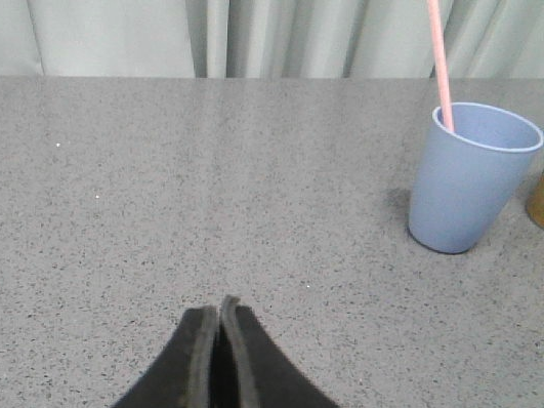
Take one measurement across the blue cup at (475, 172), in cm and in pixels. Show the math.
Actual span ≈ 11.9 cm
Edges: (455, 252), (493, 106)
Span in pixels = √((493 - 455)² + (252 - 106)²) = 151 px
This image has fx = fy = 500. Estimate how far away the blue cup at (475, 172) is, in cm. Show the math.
Distance = focal length × actual span / span in pixels = 500 × 11.9 / 151 = 39.4 cm
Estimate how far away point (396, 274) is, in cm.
39.6
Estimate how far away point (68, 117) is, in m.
0.568
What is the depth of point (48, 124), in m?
0.552
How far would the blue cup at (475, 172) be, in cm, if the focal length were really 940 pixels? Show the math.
Distance = focal length × actual span / span in pixels = 940 × 11.9 / 151 = 74.1 cm
